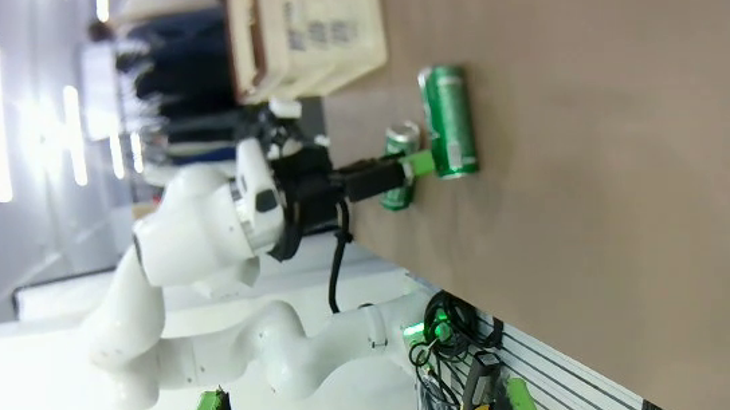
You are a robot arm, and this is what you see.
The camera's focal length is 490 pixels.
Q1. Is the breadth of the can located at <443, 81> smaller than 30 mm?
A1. Nope.

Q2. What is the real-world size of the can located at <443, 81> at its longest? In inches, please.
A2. 5.1 in.

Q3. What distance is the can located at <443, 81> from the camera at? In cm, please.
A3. 52.2 cm.

